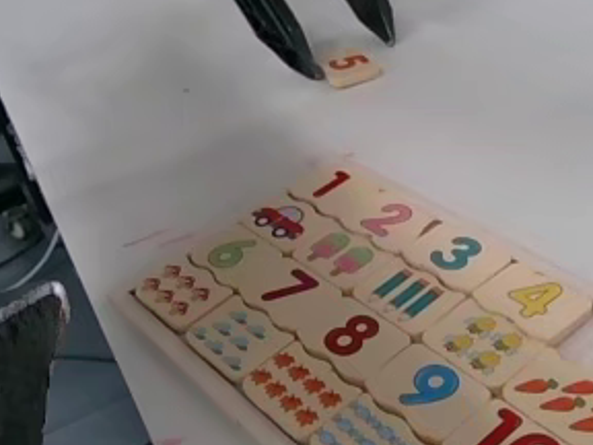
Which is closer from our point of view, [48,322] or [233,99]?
[48,322]

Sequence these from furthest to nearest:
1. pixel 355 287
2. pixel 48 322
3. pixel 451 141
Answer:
1. pixel 451 141
2. pixel 355 287
3. pixel 48 322

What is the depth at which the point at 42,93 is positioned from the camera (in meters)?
0.500

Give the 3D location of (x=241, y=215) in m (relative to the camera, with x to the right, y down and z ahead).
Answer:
(-0.025, -0.003, 0.366)

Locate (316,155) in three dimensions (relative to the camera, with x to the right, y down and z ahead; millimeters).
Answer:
(9, -32, 394)

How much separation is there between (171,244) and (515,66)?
20.5cm

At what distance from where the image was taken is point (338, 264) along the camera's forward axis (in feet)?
1.060

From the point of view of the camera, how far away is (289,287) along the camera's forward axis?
0.318 metres

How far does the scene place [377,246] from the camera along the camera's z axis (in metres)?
0.327

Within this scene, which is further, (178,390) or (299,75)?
(299,75)

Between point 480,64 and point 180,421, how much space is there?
25.9 cm

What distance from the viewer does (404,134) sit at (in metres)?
0.395

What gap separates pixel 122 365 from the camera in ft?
1.002

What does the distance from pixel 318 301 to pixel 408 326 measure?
0.123 ft

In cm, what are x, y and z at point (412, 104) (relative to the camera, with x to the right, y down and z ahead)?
(5.9, -6.0, 41.5)

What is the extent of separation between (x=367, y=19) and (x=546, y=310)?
0.786ft

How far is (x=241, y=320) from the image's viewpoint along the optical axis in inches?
12.11

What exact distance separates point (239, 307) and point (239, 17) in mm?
276

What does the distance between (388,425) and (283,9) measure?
0.271 m

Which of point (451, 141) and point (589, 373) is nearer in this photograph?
point (589, 373)

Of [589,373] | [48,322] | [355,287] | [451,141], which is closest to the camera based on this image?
[48,322]

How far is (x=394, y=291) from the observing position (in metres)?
0.306

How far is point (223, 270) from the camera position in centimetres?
33.4
